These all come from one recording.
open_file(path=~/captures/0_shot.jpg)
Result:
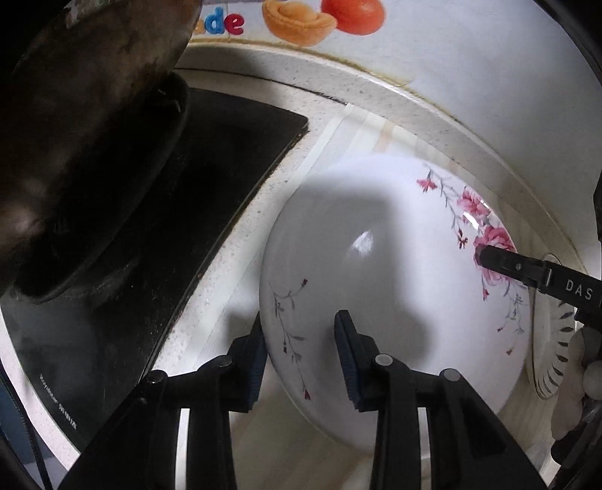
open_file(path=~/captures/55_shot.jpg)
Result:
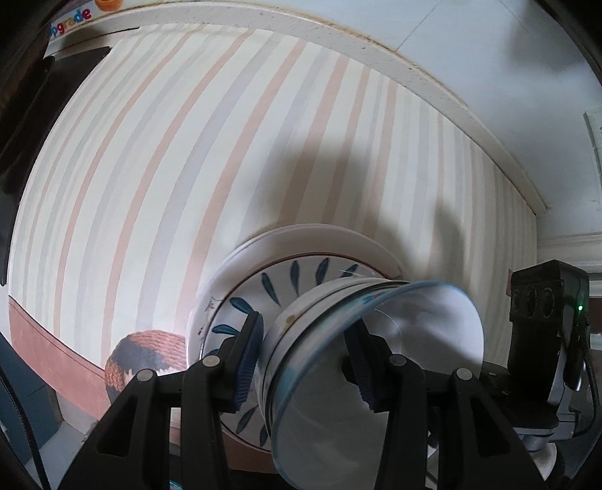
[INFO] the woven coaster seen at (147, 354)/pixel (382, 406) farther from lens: the woven coaster seen at (147, 354)
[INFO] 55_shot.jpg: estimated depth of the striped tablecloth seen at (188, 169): 17 cm
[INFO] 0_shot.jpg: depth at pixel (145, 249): 14 cm
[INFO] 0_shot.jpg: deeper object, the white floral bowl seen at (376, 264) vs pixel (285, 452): the white floral bowl seen at (376, 264)
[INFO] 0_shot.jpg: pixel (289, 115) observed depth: 19 cm
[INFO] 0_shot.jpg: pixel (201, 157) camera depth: 16 cm
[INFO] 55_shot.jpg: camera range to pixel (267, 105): 19 cm
